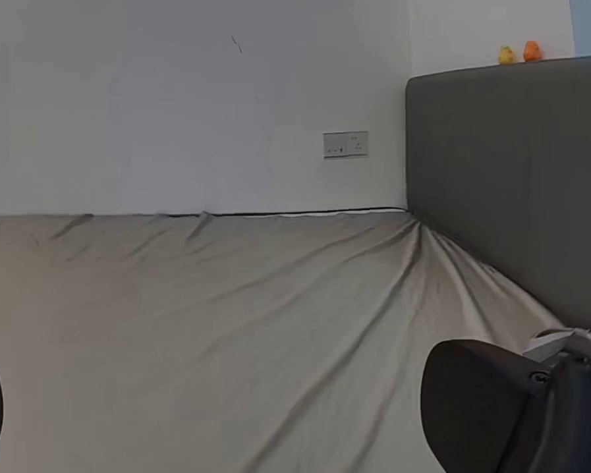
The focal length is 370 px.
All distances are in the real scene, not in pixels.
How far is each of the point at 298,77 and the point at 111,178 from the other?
0.830 metres

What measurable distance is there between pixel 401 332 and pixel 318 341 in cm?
16.0

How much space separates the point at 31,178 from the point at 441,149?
1.570 m

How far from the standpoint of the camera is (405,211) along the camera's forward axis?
4.677 feet

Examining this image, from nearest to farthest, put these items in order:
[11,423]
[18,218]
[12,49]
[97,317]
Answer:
[11,423] < [97,317] < [12,49] < [18,218]

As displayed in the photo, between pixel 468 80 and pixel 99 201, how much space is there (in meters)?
1.373

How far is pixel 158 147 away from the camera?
1.315 m

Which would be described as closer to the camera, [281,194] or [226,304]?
[226,304]

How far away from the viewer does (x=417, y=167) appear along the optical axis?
1.313 m

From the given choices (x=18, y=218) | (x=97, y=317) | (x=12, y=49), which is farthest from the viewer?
(x=18, y=218)

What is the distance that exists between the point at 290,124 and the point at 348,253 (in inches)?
22.30

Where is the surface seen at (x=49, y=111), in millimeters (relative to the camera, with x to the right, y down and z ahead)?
(-971, -477, 1199)

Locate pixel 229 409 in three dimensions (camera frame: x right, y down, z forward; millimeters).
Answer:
(-85, 259, 521)

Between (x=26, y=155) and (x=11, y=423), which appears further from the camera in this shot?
(x=26, y=155)

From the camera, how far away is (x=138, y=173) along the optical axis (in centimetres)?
133.9

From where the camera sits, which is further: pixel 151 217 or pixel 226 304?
pixel 151 217

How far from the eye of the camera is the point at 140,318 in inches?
28.84

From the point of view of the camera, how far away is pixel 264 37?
4.018 ft

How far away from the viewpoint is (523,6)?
66.4 centimetres

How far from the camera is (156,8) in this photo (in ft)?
3.701

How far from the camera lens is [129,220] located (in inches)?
52.23

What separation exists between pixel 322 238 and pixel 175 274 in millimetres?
471

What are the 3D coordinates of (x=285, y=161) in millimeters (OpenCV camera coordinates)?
(-34, -280, 1394)
